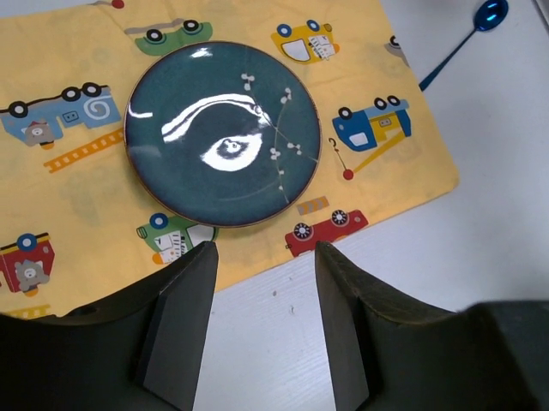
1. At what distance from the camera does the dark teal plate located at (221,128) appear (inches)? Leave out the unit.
15.2
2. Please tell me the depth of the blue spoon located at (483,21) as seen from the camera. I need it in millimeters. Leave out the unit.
495
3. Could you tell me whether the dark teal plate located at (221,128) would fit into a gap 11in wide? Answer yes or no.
yes
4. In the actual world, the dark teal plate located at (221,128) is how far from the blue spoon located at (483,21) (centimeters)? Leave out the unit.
42.9
